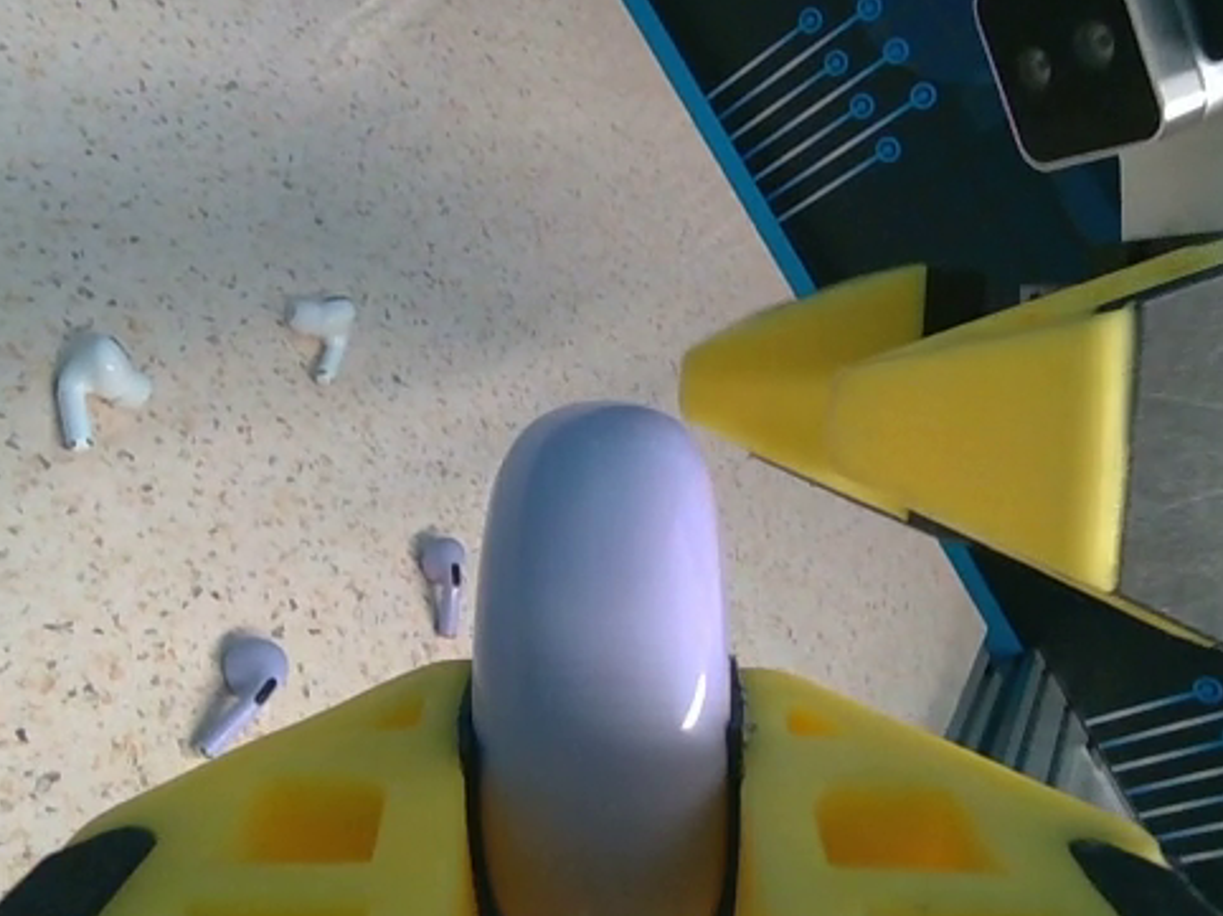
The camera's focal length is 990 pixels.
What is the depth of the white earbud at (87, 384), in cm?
25.0
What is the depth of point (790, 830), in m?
0.063
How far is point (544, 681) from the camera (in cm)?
6.9
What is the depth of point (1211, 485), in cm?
12.2
